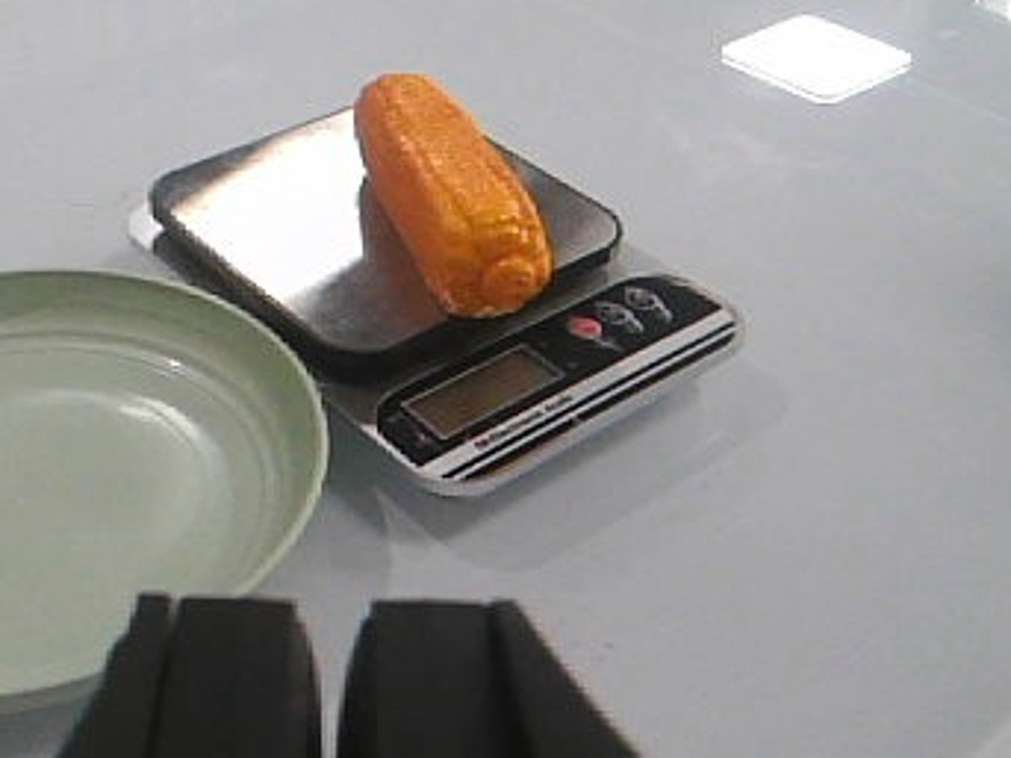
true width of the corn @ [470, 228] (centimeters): 4.3
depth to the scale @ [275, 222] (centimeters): 53.3
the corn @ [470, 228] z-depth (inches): 18.3
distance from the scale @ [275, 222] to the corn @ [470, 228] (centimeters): 9.6
